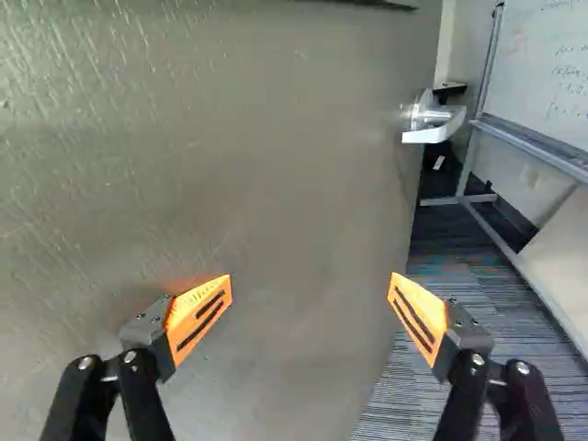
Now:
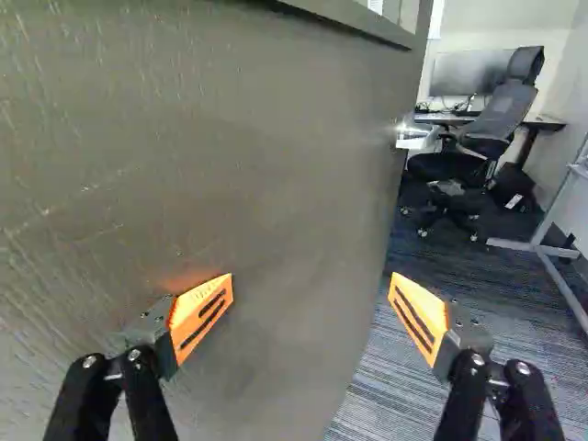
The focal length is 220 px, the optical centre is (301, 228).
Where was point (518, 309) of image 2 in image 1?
[455, 255]
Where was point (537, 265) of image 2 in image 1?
[464, 214]
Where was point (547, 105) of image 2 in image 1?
[450, 70]
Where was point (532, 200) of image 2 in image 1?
[454, 158]
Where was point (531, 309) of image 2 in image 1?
[465, 252]
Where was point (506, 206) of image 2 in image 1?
[434, 168]
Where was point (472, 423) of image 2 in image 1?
on the gripper
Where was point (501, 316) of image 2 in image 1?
[442, 265]
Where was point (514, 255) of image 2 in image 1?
[445, 210]
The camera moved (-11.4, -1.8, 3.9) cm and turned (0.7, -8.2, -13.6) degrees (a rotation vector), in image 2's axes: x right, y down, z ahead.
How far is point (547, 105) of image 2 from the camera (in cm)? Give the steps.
Match in image 1: (450, 70)
Lens distortion: too large to triangulate
Estimated depth ≈ 197.6 cm
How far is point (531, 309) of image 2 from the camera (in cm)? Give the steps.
Match in image 1: (465, 252)
Lens distortion: too large to triangulate
Estimated depth ≈ 117.9 cm
